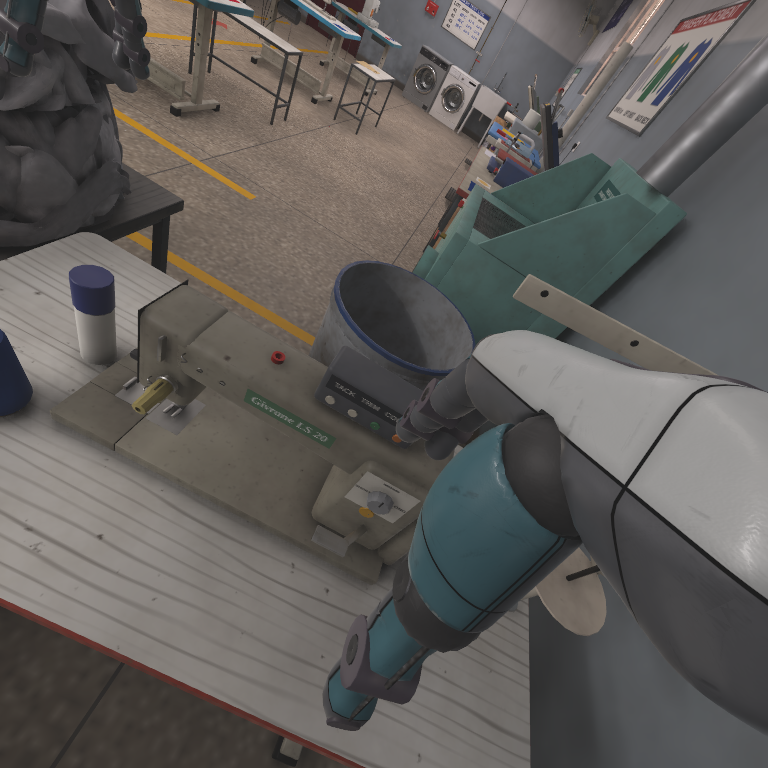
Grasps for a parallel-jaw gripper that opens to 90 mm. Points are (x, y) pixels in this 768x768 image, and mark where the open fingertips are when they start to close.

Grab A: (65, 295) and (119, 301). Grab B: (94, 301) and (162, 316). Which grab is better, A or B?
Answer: A

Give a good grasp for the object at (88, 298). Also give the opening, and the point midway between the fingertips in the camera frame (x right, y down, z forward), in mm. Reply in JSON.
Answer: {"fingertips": [[60, 292], [123, 295]], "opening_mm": 69, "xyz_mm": [-407, -126, 528]}

